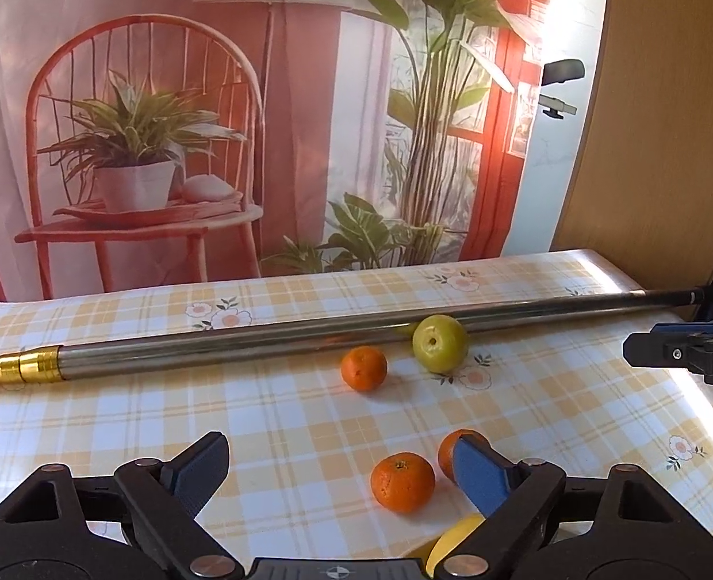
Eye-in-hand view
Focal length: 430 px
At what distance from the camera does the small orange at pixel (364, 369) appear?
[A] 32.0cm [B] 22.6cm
[A]

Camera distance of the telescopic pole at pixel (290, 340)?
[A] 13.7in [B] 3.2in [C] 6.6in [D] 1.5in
[A]

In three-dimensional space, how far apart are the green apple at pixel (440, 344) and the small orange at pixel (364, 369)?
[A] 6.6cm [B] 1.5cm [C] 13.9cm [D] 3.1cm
[A]

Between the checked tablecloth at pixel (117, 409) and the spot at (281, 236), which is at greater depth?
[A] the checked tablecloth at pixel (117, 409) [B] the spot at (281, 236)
[B]

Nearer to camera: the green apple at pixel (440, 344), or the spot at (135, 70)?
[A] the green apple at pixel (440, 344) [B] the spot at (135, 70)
[A]

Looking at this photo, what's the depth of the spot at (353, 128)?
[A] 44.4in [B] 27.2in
[B]

